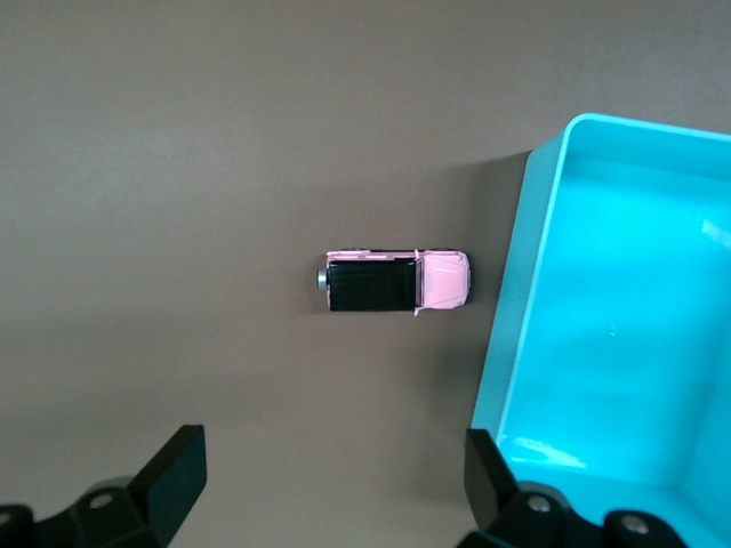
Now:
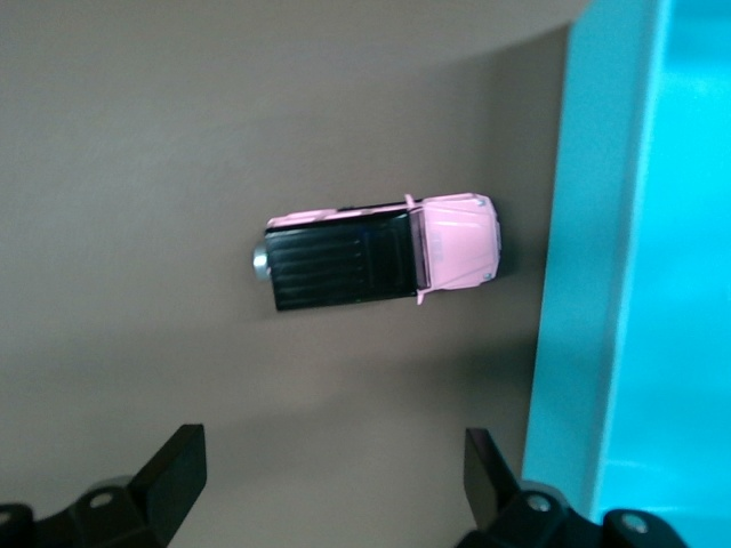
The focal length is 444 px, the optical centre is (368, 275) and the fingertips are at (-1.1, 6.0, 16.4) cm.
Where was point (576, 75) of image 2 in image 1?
[527, 184]
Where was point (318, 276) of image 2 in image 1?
[357, 293]
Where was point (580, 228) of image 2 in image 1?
[517, 277]
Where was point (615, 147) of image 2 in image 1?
[535, 230]
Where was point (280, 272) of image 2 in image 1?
[335, 288]
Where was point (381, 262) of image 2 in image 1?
[396, 289]
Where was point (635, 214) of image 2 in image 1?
[536, 270]
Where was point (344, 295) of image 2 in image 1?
[372, 306]
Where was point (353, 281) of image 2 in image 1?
[378, 298]
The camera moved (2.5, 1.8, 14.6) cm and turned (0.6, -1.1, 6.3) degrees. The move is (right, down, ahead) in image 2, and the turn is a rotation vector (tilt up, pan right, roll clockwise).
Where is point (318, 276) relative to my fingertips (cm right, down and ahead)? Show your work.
In image 1: (357, 293)
Lens distortion: small
Without the rotation = (357, 293) rotated by (-0.6, 1.1, -6.3) degrees = (368, 298)
Disparity in x = 368 - 318 = 50 px
Pixels from centre = 368 - 368 = 0 px
Depth = (focal length · move right - pixels from centre · move ahead) / disparity = (444 · 2.5 - 0 · 14.6) / 50 = (1110 - 0) / 50 = 1110 / 50 = 22.2 cm
Right of the camera = (x - centre x) · depth / focal length = (318 - 368) · 22.2 / 444 = -2.5 cm
Down from the camera = (y - centre y) · depth / focal length = (276 - 275) · 22.2 / 444 = 0.0 cm
Offset = (right, down, depth) - fingertips = (-2.5, 0.0, 22.2) - (-1.1, 6.0, 16.4) = (-1.4, -6.0, 5.8) cm
Would the fingertips close on that exact spot? no
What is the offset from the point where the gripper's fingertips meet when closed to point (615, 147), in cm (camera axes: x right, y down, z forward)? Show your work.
In image 1: (535, 230)
Lens distortion: small
Without the rotation = (535, 230) rotated by (-0.6, 1.1, -6.3) degrees = (539, 216)
Disparity in x = 539 - 615 = -76 px
Pixels from centre = 539 - 368 = 171 px
Depth = (focal length · move right - pixels from centre · move ahead) / disparity = (444 · 2.5 - 171 · 14.6) / (-76) = (1110 - 2496.6) / (-76) = -1386.6 / (-76) = 18.2 cm
Right of the camera = (x - centre x) · depth / focal length = (615 - 368) · 18.2 / 444 = 10.1 cm
Down from the camera = (y - centre y) · depth / focal length = (147 - 275) · 18.2 / 444 = -5.2 cm
Offset = (right, down, depth) - fingertips = (10.1, -5.2, 18.2) - (-1.1, 6.0, 16.4) = (11.2, -11.2, 1.8) cm
Would the fingertips close on that exact spot? no
